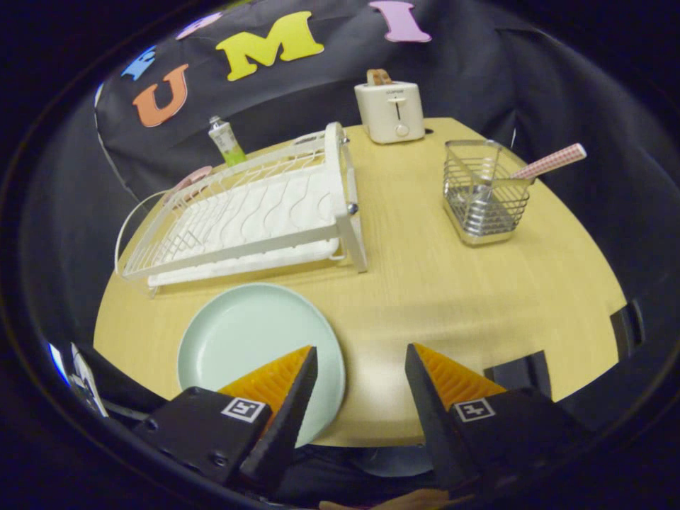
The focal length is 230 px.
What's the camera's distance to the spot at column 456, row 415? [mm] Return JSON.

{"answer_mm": 53}

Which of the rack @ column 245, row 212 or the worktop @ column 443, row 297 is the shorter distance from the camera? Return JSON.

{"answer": "worktop"}

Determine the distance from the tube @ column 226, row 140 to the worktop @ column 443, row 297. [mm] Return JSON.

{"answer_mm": 634}

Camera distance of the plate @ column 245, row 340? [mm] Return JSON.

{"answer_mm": 201}

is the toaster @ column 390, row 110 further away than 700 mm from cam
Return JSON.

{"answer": false}

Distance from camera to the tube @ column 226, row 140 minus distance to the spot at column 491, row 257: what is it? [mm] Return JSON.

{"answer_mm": 271}

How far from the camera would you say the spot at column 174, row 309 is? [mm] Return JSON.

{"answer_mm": 263}

